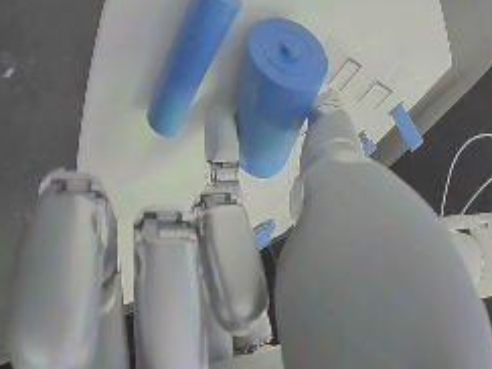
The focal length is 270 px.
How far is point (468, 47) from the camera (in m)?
0.298
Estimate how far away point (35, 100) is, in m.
0.071
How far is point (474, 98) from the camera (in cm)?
60.4
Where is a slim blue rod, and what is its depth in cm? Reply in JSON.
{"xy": [191, 55], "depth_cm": 7.9}
